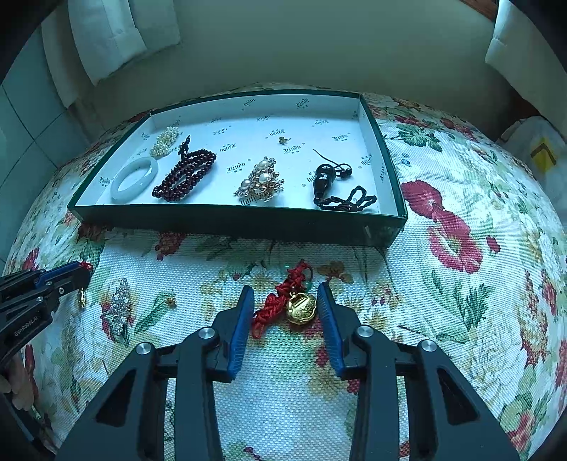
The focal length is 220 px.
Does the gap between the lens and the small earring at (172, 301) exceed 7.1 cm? yes
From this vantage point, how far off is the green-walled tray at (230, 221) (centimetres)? 13.7 cm
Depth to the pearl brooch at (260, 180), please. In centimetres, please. 15.7 cm
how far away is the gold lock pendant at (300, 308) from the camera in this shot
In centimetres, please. 11.7 cm
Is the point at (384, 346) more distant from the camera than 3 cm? yes
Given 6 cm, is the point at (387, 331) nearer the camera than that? no
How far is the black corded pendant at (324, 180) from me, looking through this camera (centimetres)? 16.3 cm
